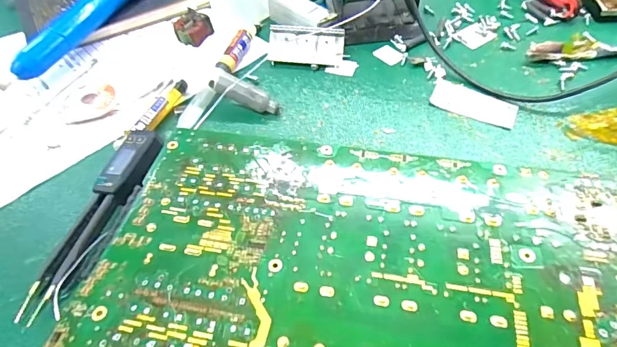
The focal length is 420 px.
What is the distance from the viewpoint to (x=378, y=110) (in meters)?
0.372

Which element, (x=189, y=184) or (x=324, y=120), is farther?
(x=324, y=120)

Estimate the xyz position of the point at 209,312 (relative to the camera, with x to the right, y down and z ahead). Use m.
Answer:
(-0.051, 0.071, 0.218)

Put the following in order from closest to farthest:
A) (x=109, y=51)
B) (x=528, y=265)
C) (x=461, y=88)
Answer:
(x=528, y=265), (x=461, y=88), (x=109, y=51)

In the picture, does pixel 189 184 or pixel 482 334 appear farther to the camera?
pixel 189 184

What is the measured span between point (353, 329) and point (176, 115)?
23.6cm

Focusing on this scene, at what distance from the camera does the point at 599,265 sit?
21.9 centimetres

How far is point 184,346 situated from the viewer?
0.680ft

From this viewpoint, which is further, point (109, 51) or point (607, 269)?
point (109, 51)

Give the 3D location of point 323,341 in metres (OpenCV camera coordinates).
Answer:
(0.007, 0.081, 0.204)

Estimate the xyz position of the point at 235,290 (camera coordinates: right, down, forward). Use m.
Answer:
(-0.039, 0.062, 0.225)

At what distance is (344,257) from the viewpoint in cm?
23.4

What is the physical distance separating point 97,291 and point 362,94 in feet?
0.859

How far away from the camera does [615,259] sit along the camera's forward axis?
220 mm

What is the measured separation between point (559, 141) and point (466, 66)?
108 mm

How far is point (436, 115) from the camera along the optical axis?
0.363m

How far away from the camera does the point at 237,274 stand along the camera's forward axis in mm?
231

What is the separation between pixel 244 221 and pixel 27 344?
0.477 ft

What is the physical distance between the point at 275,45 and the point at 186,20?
0.088m

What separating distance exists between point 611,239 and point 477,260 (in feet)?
0.243

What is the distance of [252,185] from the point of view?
0.894ft

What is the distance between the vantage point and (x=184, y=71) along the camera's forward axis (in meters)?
0.399

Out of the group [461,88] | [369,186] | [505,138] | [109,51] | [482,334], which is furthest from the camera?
[109,51]
